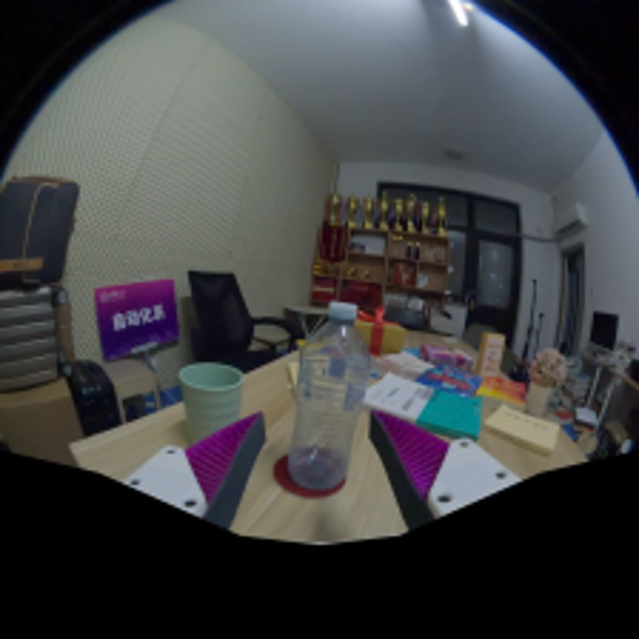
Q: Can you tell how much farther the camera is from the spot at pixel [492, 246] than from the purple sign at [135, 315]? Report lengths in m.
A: 1.65 metres
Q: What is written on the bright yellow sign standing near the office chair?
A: The sign near the office chair is purple, not yellow, and it has white Chinese characters on it.
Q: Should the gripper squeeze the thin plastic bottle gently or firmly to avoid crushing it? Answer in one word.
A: Gently
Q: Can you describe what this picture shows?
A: A gripper's two jaws reach toward a clear plastic bottle on a wooden table, in a room with a cup, books, an office chair and shelves topped with trophies.
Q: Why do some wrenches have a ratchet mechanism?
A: A ratchet lets you keep turning a fastener in one direction without lifting the wrench off and repositioning it.
